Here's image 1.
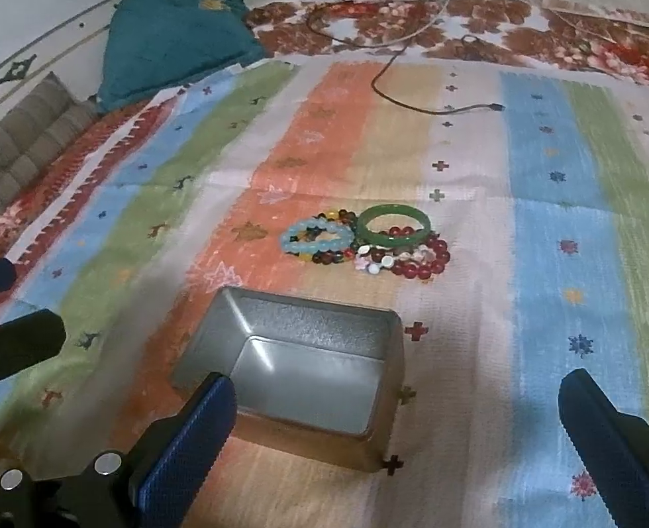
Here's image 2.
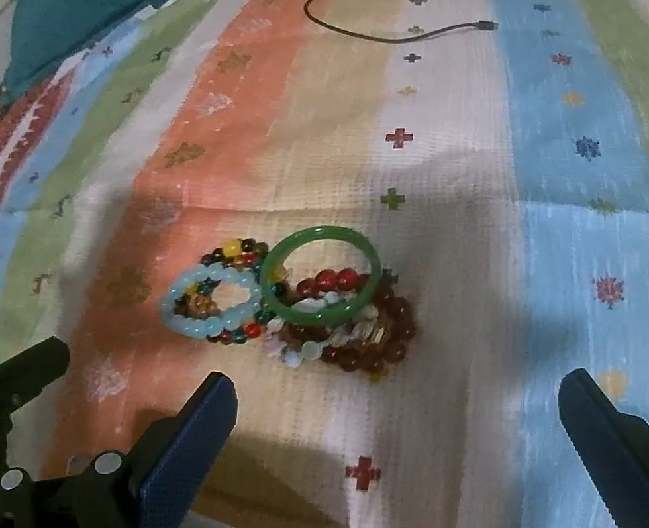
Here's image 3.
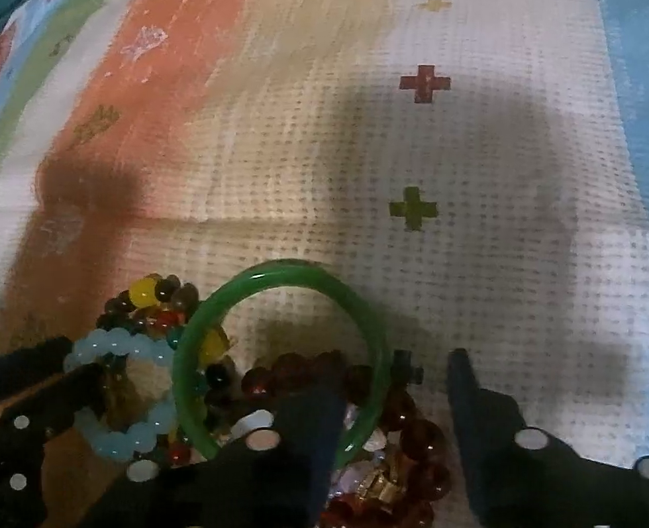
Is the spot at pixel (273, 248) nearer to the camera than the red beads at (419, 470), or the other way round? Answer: red beads at (419, 470)
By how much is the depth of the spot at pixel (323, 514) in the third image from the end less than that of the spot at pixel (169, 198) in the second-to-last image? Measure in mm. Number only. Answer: 91
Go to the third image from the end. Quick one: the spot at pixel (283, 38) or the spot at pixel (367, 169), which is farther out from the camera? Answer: spot at pixel (283, 38)
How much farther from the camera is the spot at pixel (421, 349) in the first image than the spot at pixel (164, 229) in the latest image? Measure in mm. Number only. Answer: 143
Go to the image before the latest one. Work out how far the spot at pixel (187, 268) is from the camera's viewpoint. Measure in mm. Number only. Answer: 287
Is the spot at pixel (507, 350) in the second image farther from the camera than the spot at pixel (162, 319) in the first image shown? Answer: Nope.
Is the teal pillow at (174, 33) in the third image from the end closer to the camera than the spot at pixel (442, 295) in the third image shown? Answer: Nope.
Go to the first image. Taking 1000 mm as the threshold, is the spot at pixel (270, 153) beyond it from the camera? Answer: Nope.
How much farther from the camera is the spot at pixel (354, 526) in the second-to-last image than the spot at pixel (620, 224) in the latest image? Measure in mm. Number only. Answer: 75
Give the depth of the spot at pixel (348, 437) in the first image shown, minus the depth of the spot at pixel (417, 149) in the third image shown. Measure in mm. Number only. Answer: 69
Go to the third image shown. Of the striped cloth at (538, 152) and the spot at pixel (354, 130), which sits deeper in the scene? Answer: spot at pixel (354, 130)
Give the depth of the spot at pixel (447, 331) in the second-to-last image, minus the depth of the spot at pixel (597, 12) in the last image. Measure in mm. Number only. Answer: 78
